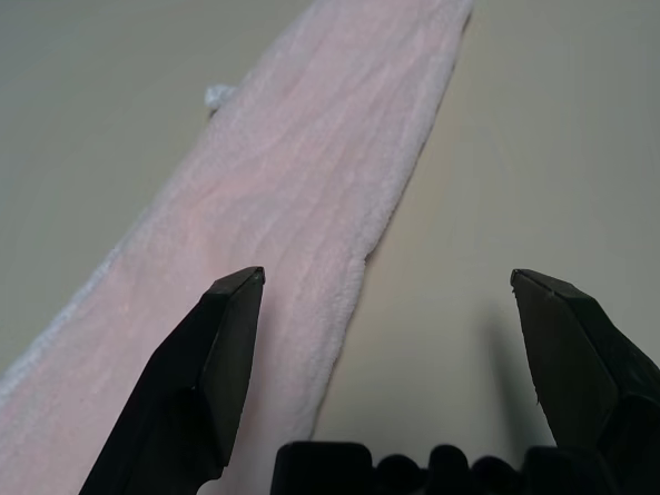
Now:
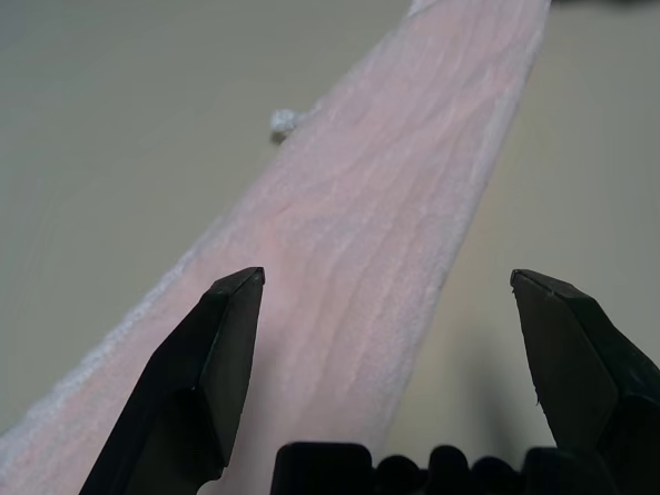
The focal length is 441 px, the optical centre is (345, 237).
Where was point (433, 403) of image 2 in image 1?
[353, 382]
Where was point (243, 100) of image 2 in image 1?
[177, 78]
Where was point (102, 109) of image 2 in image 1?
[39, 102]
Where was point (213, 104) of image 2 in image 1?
[148, 85]
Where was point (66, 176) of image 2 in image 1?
[3, 178]
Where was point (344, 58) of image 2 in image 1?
[281, 20]
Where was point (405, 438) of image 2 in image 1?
[325, 420]
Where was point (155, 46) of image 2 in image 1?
[91, 27]
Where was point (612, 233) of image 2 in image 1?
[544, 185]
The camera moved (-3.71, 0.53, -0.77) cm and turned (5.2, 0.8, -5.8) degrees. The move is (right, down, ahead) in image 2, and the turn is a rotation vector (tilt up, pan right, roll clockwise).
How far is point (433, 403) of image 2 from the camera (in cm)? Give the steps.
Same point in image 1: (353, 382)
Lens distortion: small
Without the rotation = (353, 382) rotated by (-5.2, -0.8, 5.8) degrees = (330, 428)
Disparity in x = 330 − 433 = -103 px
Pixels from centre = 330 − 345 = -15 px
Depth = (focal length × move right − pixels from centre × move ahead) ÷ disparity = (441 × (-3.71) − (-15) × (-0.77)) ÷ (-103) = (-1636.11 − 11.55) ÷ (-103) = -1647.66 ÷ (-103) = 16.0 cm
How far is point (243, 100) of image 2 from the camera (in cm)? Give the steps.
Same point in image 1: (177, 78)
Lens distortion: small
Without the rotation = (177, 78) rotated by (-5.2, -0.8, 5.8) degrees = (190, 105)
Disparity in x = 190 − 243 = -53 px
Pixels from centre = 190 − 345 = -155 px
Depth = (focal length × move right − pixels from centre × move ahead) ÷ disparity = (441 × (-3.71) − (-155) × (-0.77)) ÷ (-53) = (-1636.11 − 119.35) ÷ (-53) = -1755.46 ÷ (-53) = 33.1 cm
